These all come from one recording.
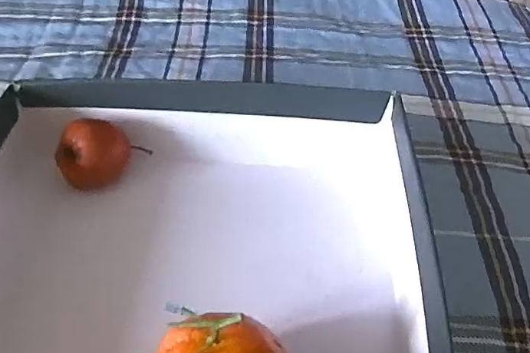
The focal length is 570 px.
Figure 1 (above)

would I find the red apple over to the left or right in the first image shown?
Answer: left
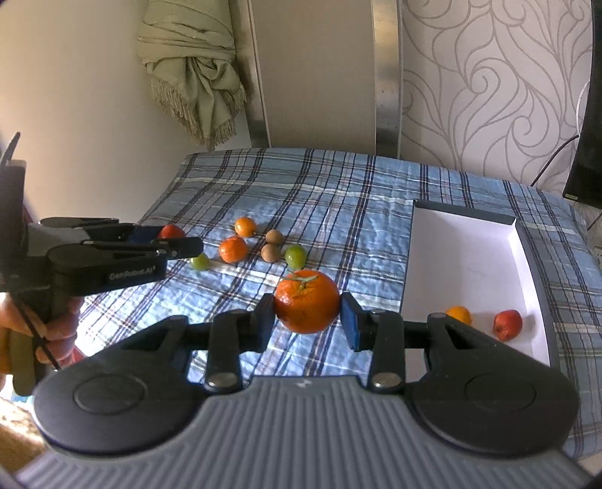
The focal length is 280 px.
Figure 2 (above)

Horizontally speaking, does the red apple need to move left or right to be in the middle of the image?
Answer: left
